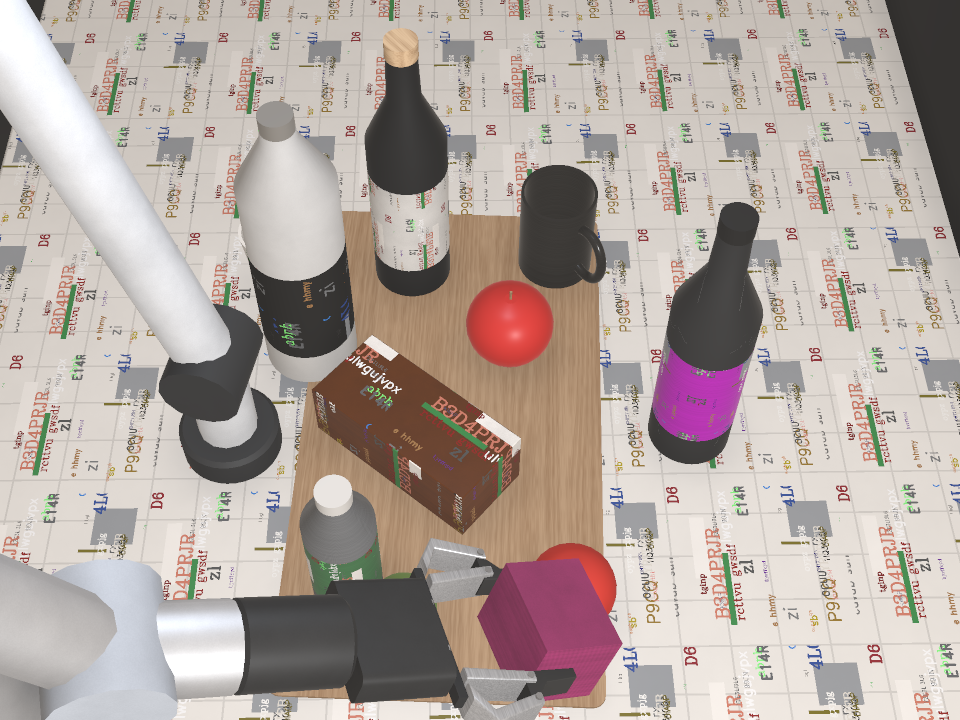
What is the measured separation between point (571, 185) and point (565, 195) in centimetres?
1.7

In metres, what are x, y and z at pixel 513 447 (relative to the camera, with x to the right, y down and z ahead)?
(0.029, 0.077, 1.182)

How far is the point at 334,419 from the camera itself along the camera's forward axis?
122.4cm

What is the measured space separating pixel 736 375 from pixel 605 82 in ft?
1.73

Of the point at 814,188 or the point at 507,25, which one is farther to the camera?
the point at 507,25

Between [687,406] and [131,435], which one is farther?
[131,435]

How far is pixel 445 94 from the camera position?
1533mm

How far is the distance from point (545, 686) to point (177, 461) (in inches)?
21.74

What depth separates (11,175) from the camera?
1.46 m

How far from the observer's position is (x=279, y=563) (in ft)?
3.89

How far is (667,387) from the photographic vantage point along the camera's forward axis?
1.18m

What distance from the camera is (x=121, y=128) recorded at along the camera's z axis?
1499 millimetres

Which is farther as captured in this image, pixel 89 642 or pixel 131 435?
pixel 131 435

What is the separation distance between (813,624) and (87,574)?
674 millimetres

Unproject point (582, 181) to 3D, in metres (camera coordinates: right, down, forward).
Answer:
(0.101, -0.176, 1.326)

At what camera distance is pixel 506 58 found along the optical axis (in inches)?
61.74

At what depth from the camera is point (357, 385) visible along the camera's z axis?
121.6 cm
